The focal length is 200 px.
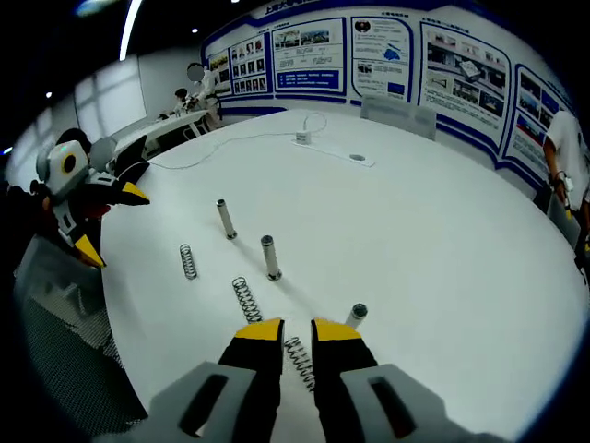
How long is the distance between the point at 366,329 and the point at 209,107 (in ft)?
9.16

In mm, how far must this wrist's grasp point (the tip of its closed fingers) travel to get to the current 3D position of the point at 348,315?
72

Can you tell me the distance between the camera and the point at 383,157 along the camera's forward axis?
46.9 cm

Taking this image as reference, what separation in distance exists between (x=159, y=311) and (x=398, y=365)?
262 millimetres

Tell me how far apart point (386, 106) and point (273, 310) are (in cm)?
107.8

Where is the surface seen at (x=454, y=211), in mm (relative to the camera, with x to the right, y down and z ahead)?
(314, -33, 297)

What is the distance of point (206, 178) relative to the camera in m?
0.40

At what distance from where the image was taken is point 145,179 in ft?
1.47

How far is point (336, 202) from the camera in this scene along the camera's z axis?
313 mm

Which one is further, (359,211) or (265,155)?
(265,155)

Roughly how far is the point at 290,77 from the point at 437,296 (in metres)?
2.90

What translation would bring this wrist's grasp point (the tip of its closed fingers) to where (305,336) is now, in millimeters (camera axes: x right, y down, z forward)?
(3, 39, 36)

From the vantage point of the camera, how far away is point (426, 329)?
0.15 meters

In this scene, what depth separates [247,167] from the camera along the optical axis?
42.2cm

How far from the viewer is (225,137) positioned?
2.105 ft

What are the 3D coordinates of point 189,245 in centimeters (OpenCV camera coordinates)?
(-15.7, 2.4, 24.9)

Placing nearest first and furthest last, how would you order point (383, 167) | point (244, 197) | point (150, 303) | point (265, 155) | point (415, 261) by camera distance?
point (150, 303), point (415, 261), point (244, 197), point (383, 167), point (265, 155)

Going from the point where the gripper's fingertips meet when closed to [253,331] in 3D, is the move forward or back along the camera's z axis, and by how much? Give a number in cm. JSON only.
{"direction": "back", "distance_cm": 4.4}

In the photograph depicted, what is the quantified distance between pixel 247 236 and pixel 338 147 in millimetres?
395

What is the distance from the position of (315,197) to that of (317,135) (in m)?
0.38

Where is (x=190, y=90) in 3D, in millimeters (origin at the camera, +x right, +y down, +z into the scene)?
(-2530, -3218, 3193)

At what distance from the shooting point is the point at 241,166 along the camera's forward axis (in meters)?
0.43

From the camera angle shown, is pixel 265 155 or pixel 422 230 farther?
pixel 265 155

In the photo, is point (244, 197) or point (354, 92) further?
point (354, 92)

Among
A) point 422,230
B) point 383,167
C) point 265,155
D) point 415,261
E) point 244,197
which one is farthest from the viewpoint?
point 265,155

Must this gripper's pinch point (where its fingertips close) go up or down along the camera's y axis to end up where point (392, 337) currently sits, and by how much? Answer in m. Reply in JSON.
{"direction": "down", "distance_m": 0.045}

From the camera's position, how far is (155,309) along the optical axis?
0.17m
